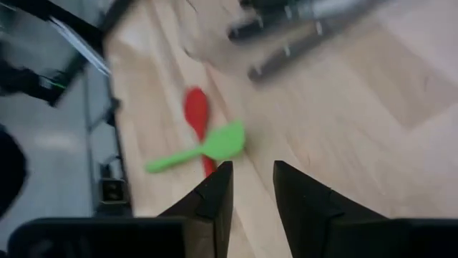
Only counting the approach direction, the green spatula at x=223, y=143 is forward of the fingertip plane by 16 cm.
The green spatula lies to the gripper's left.
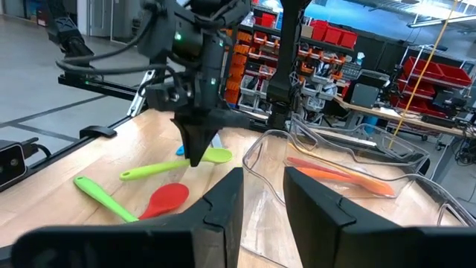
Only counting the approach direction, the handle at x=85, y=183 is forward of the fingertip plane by 18 cm.
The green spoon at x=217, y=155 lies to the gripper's left.
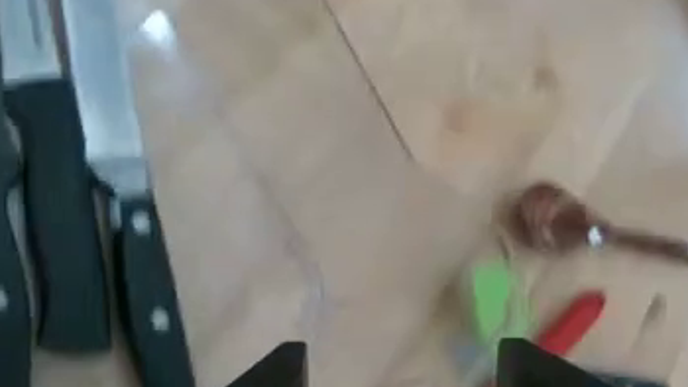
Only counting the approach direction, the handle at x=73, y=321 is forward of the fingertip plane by 10 cm.
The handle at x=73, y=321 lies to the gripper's left.
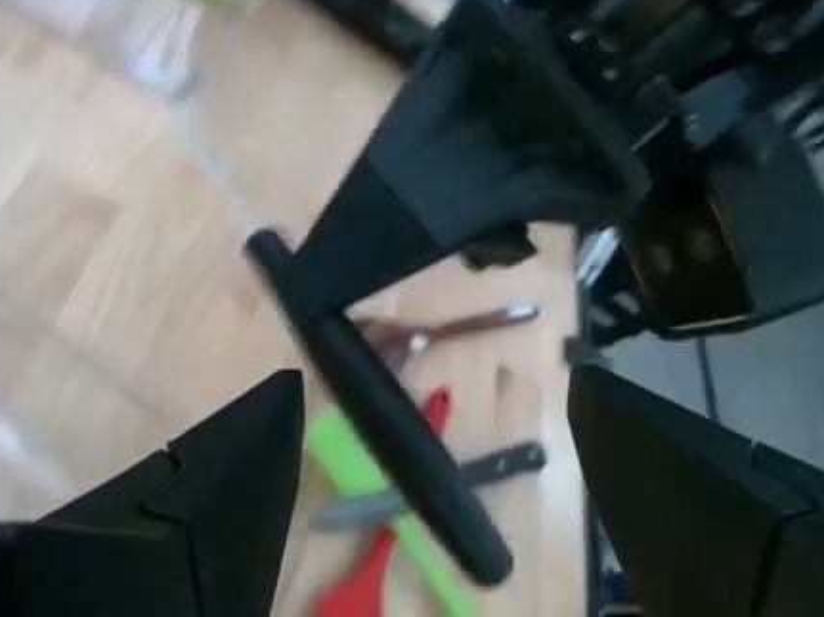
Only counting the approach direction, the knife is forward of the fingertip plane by 15 cm.
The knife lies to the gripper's left.
